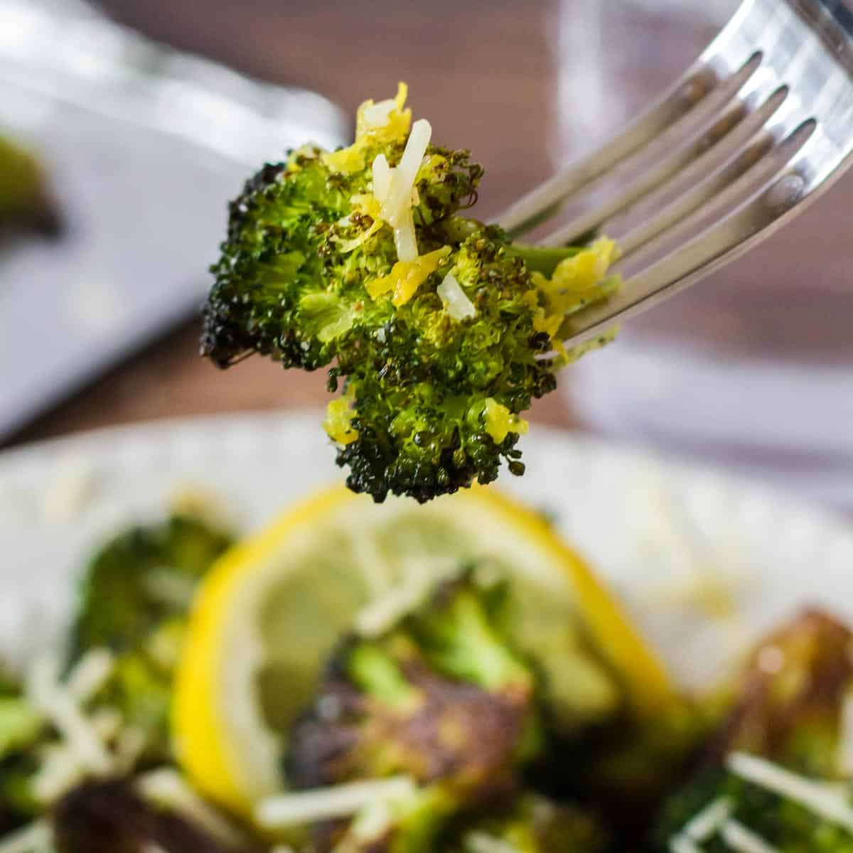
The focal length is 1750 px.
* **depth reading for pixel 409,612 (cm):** 28.2
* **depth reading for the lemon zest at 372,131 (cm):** 18.0
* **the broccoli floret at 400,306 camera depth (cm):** 17.2
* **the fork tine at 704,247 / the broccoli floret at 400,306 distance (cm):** 4.1
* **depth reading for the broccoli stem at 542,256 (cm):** 19.1
